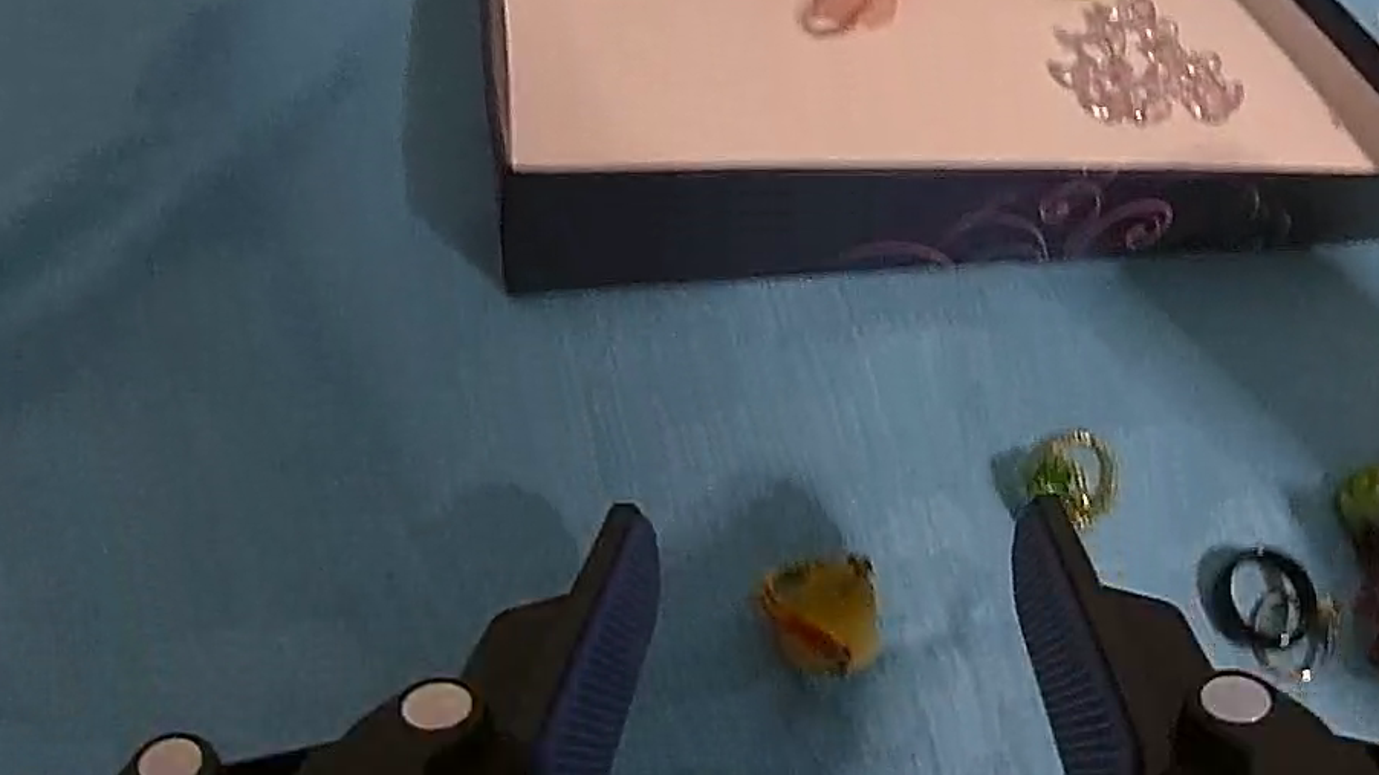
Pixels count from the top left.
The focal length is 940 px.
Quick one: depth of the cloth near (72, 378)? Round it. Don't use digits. Thirteen centimetres.
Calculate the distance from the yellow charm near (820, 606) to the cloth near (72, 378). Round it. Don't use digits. Fourteen centimetres.
